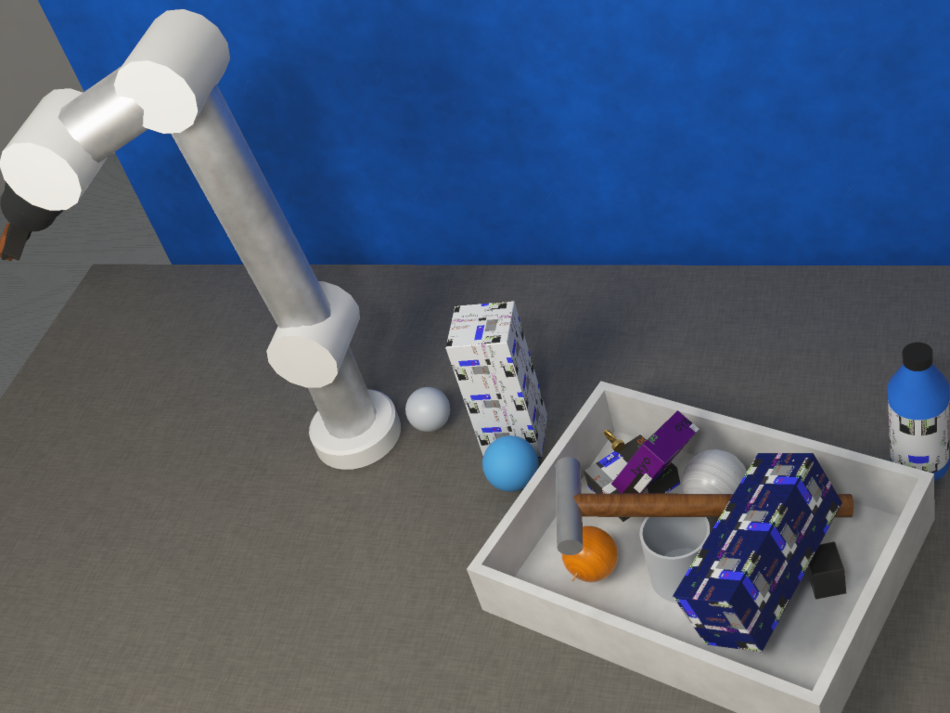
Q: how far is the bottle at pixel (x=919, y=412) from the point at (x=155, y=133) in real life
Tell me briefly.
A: Estimated: 1.33 m.
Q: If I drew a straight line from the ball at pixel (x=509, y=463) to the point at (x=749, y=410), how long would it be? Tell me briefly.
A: Best guess: 0.30 m.
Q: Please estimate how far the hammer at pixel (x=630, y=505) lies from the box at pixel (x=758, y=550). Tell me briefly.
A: Around 0.16 m, point to point.
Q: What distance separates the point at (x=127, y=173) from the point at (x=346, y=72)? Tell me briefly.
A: Looks like 0.50 m.
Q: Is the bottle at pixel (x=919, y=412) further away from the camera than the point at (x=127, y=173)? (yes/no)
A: no
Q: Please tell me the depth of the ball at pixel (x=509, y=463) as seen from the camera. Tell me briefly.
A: 1.58 m, roughly.
